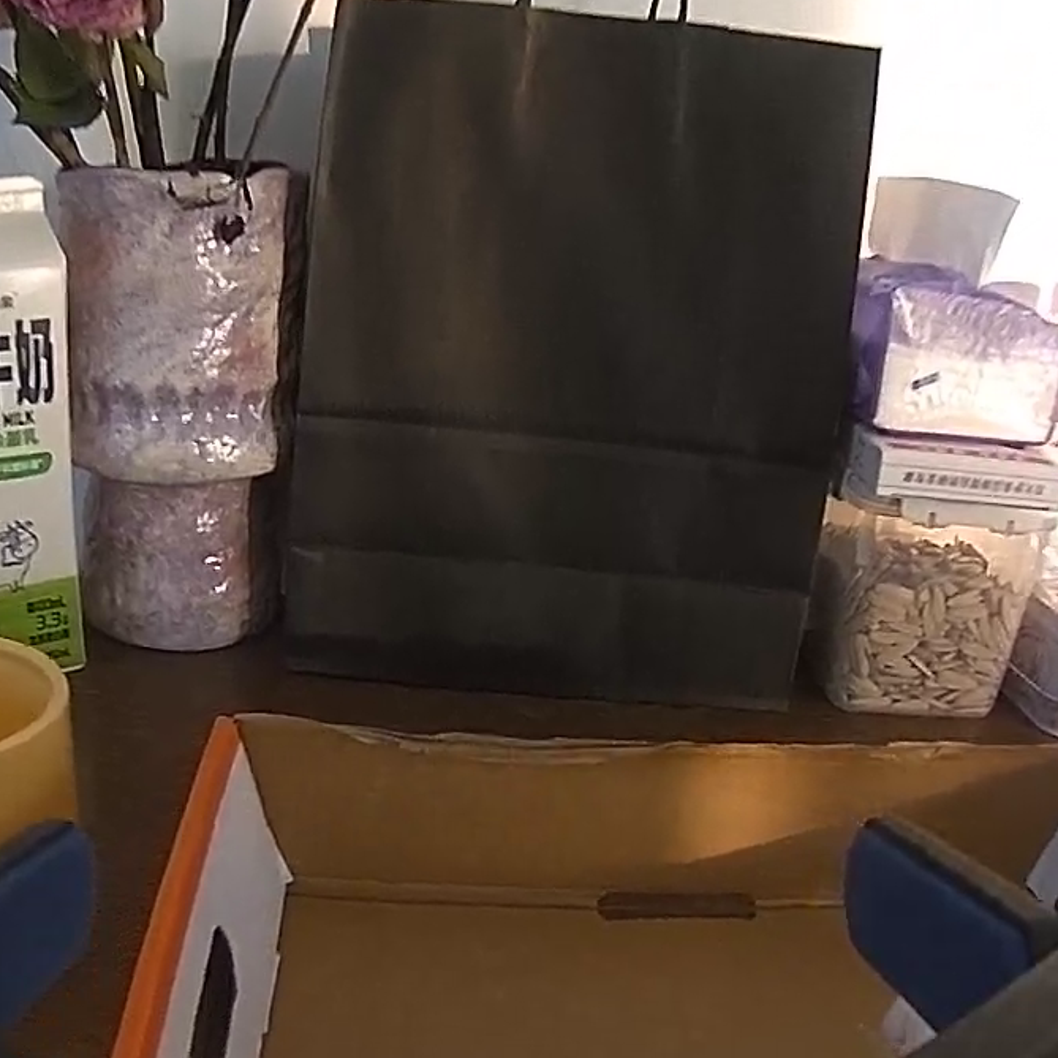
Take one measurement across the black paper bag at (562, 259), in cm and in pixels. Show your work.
Real size ≈ 24.7 cm
Edge pixels: (310, 235), (851, 288)
Size in the image = √((851 − 310)² + (288 − 235)²) = 544 px
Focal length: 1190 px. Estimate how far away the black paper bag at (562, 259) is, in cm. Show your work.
Distance = focal length × real size / size in the image = 1190 × 24.7 / 544 = 54.0 cm
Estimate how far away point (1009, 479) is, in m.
0.51
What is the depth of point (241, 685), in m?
0.56
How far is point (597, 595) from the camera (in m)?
0.56
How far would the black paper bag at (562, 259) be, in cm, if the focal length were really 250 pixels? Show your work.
Distance = focal length × real size / size in the image = 250 × 24.7 / 544 = 11.4 cm
